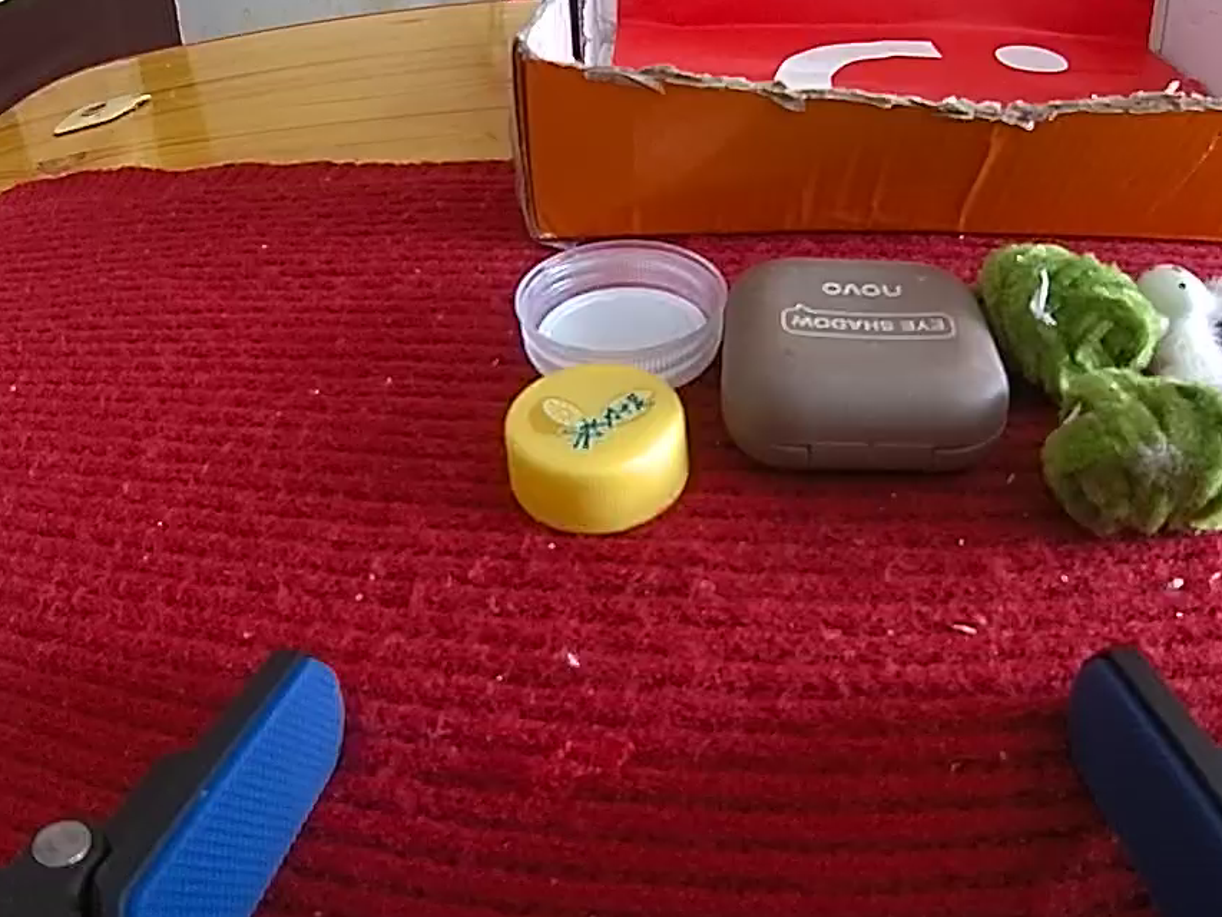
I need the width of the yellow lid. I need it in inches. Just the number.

1.1

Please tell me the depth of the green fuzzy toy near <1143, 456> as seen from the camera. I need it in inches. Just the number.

4.8

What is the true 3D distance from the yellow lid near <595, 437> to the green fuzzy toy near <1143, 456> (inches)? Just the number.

3.3

